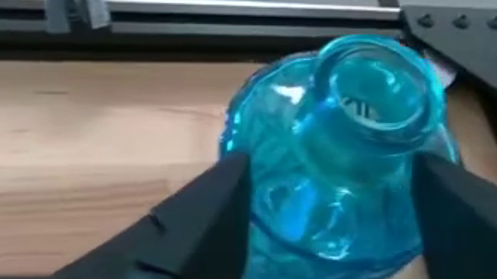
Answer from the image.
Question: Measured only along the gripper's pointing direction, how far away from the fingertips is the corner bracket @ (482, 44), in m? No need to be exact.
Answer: roughly 0.14 m

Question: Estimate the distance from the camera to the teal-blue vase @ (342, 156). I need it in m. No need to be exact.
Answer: roughly 0.10 m

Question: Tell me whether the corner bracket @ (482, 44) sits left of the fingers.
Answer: no

